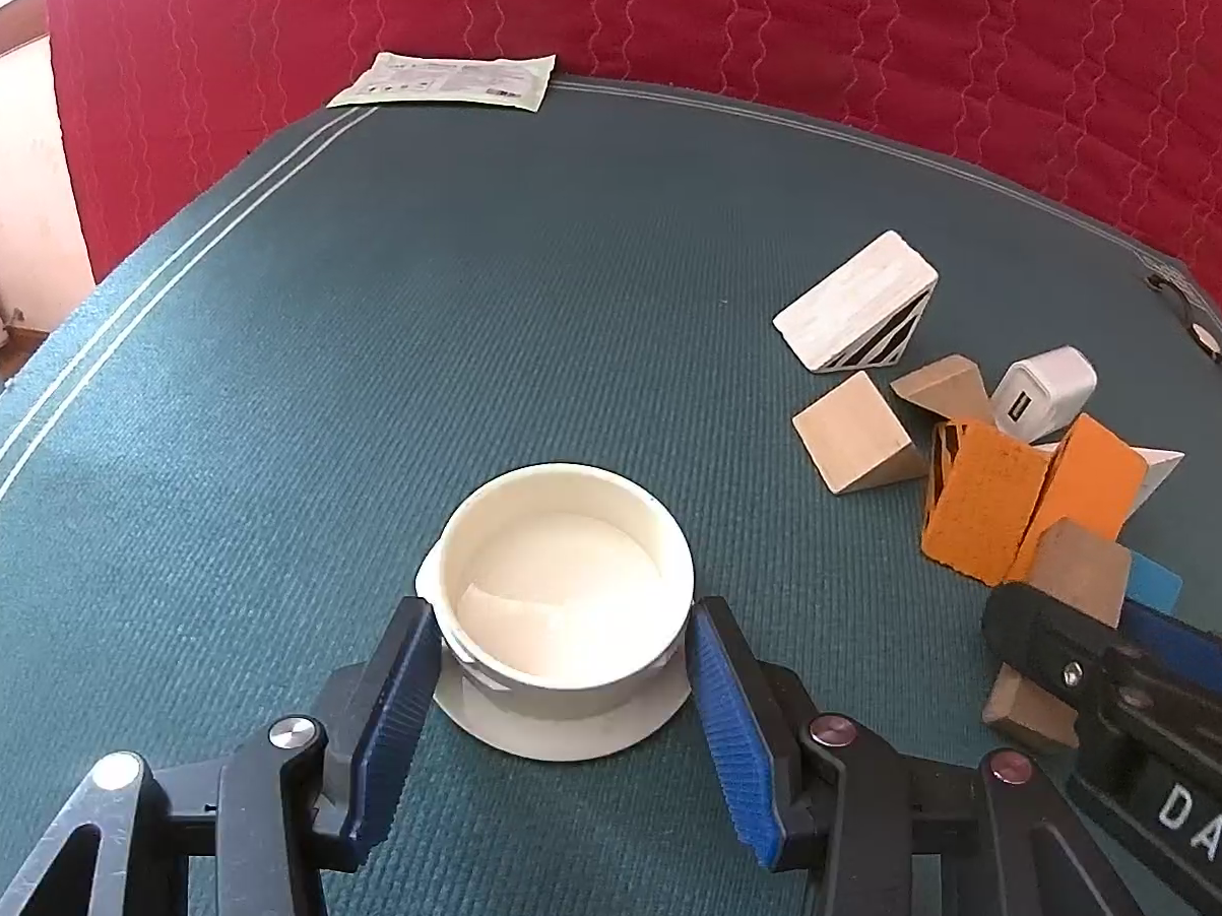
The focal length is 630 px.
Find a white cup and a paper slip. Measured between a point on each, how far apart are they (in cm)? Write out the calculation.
White cup: pixel (556, 580), depth ≈ 12.8 cm
Paper slip: pixel (392, 76), depth ≈ 38.9 cm
Difference across the image ≈ 32.4 cm
Depth difference = 38.9 - 12.8 = 26.1 cm
Distance = √(difference across the image² + depth difference²) = √(32.4² + 26.1²) = 41.6 cm
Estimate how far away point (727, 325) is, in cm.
21.6
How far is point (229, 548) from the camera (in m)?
0.144
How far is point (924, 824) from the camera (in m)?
0.062
